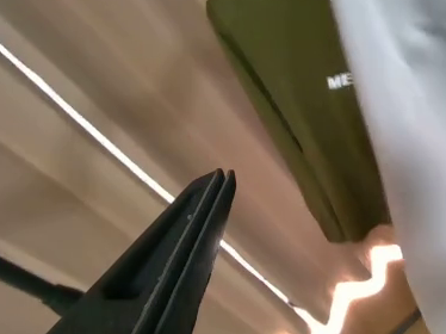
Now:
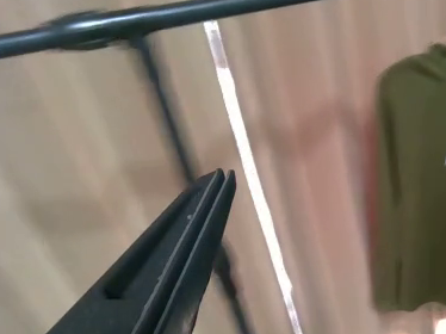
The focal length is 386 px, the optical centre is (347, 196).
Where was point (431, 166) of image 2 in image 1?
[315, 95]
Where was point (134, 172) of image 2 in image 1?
out of view
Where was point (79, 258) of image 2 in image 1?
out of view
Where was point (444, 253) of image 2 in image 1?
[370, 177]
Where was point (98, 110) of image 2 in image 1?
out of view
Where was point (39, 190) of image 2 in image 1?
out of view
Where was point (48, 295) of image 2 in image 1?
out of view
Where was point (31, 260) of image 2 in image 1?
out of view
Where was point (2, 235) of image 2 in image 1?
out of view
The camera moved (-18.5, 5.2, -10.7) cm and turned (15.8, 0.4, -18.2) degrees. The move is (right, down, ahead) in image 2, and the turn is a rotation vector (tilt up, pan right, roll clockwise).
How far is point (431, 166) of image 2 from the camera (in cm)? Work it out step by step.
In image 1: (315, 95)
Lens distortion: small
Corrected for the turn = (315, 95) rotated by (-15.8, -0.4, 18.2) degrees = (329, 197)
Parallax in x = 329 - 431 = -102 px
Pixels from centre = 329 - 347 = -18 px
Depth = (focal length · move right - pixels from centre · move ahead) / parallax = (386 · (-18.5) - (-18) · (-10.7)) / (-102) = (-7141 - 192.6) / (-102) = -7333.6 / (-102) = 71.9 cm
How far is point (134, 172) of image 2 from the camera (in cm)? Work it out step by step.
In image 1: out of view, so can't triangulate
Depth by eye ≈ 66.1 cm
